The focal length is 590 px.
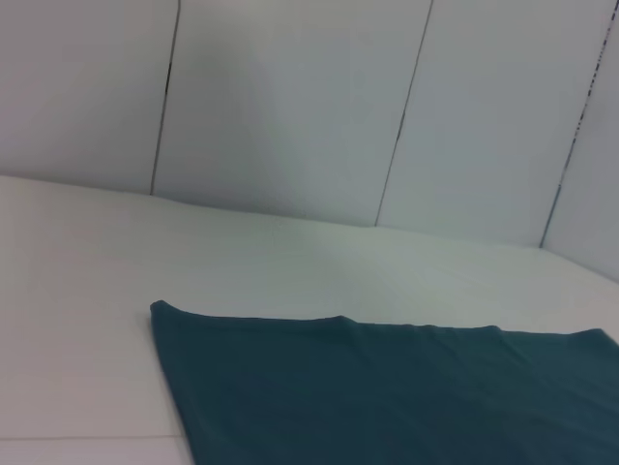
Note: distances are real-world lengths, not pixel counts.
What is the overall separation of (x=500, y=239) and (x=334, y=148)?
0.417 metres

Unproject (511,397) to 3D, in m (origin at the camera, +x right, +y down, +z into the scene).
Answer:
(0.180, 0.140, 0.514)

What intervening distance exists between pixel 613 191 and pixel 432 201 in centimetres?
32.9

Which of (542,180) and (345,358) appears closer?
(345,358)

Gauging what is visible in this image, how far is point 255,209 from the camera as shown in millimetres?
982

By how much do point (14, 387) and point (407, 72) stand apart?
2.666 ft

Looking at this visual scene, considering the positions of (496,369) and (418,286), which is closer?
(496,369)

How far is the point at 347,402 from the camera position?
17.47 inches

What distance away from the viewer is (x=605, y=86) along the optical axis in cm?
112.6

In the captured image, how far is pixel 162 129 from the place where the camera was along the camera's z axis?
90.0cm

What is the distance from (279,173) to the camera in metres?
0.979

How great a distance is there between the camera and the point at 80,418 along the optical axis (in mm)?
356

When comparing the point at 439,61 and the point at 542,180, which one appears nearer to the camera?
the point at 439,61

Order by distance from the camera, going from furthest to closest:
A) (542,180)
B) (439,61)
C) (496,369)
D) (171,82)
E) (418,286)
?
1. (542,180)
2. (439,61)
3. (171,82)
4. (418,286)
5. (496,369)

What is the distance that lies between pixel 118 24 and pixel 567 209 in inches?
35.08

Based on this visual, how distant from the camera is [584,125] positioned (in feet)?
3.811

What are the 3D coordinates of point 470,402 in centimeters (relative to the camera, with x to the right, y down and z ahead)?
(13.8, 13.7, 49.0)

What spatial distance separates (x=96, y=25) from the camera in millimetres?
830

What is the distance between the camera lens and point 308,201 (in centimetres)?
101.1

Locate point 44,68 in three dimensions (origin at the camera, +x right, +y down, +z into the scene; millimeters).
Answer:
(-359, -233, 824)

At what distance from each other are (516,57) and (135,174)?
696 mm

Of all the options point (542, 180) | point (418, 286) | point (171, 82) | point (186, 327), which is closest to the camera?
point (186, 327)

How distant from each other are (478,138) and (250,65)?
0.449 meters
